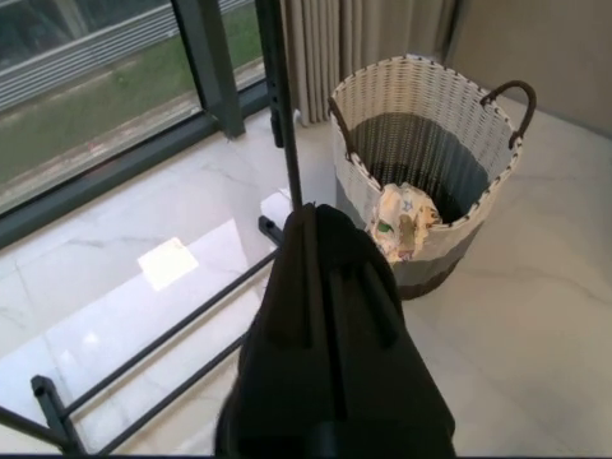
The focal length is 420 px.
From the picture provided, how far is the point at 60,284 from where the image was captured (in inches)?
44.98

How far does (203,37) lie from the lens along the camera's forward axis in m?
1.25

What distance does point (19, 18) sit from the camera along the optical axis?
100.2 centimetres

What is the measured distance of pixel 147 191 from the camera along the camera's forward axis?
1361 millimetres

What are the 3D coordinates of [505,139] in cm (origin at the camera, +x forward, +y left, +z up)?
(83.1, -38.6, 17.4)

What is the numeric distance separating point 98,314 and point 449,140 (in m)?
1.02

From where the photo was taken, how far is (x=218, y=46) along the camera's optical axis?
1.26 m

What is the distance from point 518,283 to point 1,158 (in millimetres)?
1489

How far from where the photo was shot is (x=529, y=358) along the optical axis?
3.270 ft

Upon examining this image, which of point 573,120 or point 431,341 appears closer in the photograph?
point 431,341

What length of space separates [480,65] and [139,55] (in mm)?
1246

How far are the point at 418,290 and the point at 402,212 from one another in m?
0.44

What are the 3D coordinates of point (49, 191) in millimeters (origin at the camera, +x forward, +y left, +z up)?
(1292, 836, 122)

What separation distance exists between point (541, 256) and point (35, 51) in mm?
1480

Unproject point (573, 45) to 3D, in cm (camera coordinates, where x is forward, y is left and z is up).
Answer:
(138.7, -85.5, 59.3)

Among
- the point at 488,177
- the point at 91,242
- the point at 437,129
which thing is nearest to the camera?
the point at 488,177

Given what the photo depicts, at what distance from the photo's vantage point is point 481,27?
156.6 centimetres

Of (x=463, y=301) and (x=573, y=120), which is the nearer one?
(x=463, y=301)

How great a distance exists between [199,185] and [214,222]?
178 millimetres

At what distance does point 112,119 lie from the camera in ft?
4.32

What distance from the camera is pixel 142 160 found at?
4.549 ft

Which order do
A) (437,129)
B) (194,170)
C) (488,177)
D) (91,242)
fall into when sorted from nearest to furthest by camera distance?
(488,177) → (437,129) → (91,242) → (194,170)
